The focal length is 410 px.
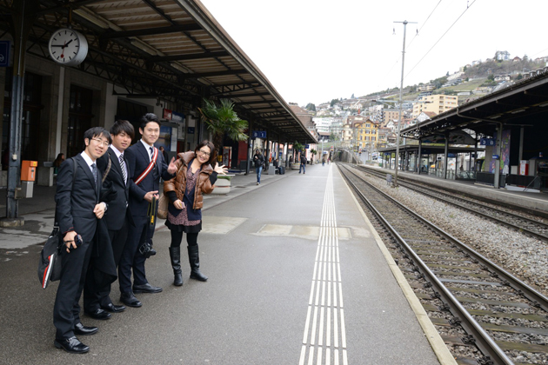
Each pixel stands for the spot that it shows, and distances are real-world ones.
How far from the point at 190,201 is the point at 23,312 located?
6.53ft

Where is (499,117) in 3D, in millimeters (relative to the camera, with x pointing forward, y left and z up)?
(27875, -15430, 4430)

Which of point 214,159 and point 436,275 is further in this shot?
point 436,275

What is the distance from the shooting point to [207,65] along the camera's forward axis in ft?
50.3

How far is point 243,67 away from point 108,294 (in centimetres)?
1109

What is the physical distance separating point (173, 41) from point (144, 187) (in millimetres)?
8998

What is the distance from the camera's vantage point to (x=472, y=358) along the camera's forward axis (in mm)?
3662

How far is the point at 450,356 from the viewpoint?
3436mm

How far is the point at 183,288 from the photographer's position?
4.92 metres

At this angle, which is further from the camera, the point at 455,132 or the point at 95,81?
the point at 455,132

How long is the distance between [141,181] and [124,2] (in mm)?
6317

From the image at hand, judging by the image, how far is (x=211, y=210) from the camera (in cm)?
1184

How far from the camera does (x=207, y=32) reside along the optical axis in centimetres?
997

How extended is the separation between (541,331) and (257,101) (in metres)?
20.9

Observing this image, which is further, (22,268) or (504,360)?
(22,268)

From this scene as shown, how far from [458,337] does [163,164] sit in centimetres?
367

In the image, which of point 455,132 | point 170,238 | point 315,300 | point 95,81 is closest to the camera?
point 315,300

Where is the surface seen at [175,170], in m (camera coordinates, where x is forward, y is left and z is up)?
(4.71, 1.14, 0.14)

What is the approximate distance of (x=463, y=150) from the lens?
1961 inches

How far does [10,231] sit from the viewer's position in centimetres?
737

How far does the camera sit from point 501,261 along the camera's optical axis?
25.7 feet

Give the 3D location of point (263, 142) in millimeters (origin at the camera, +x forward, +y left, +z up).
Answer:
(46156, 1231, 4578)

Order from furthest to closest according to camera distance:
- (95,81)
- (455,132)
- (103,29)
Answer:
(455,132), (95,81), (103,29)
